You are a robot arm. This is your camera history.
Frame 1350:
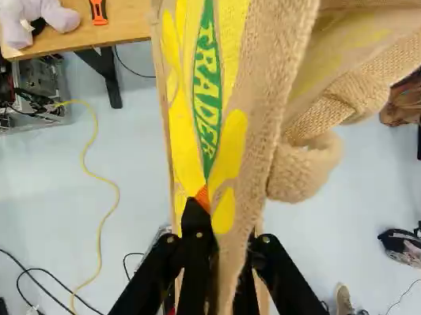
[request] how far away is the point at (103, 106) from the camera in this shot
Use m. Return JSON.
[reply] {"answer_m": 1.26}
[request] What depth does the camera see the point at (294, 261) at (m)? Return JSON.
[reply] {"answer_m": 1.35}
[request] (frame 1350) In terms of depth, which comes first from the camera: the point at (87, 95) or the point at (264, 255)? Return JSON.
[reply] {"answer": "point at (264, 255)"}
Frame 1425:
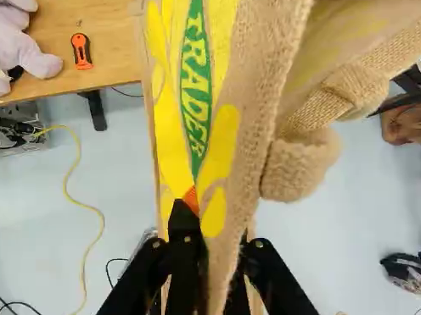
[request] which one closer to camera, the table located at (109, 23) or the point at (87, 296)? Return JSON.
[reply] {"answer": "table located at (109, 23)"}
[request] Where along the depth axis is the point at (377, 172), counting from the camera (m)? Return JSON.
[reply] {"answer_m": 1.44}
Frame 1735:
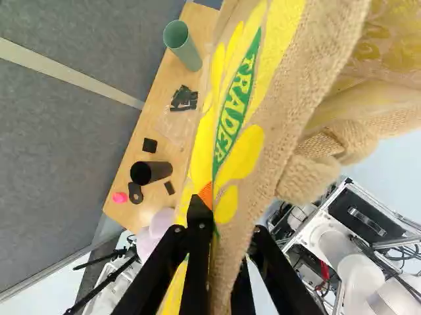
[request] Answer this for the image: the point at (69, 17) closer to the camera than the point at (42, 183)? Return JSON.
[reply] {"answer": true}
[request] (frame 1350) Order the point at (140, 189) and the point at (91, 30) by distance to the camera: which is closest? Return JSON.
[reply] {"answer": "point at (91, 30)"}
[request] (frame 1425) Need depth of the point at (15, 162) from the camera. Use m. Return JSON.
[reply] {"answer_m": 1.17}
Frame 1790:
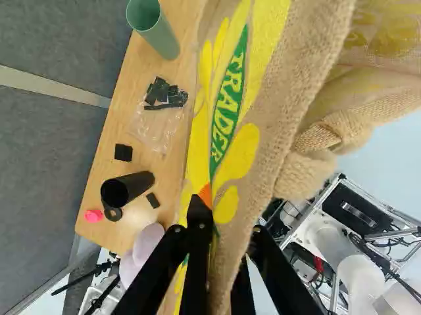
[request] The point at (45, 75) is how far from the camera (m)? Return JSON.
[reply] {"answer_m": 0.38}
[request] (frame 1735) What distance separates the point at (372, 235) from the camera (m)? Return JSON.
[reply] {"answer_m": 0.68}
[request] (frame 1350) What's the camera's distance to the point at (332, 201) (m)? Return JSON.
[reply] {"answer_m": 1.35}
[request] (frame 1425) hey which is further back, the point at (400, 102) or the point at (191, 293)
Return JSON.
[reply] {"answer": "point at (400, 102)"}
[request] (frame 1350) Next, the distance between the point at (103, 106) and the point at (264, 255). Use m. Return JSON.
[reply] {"answer_m": 1.41}
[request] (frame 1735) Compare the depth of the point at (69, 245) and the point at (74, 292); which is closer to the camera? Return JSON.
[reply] {"answer": "point at (69, 245)"}
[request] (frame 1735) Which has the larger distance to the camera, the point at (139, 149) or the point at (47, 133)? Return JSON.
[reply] {"answer": "point at (139, 149)"}
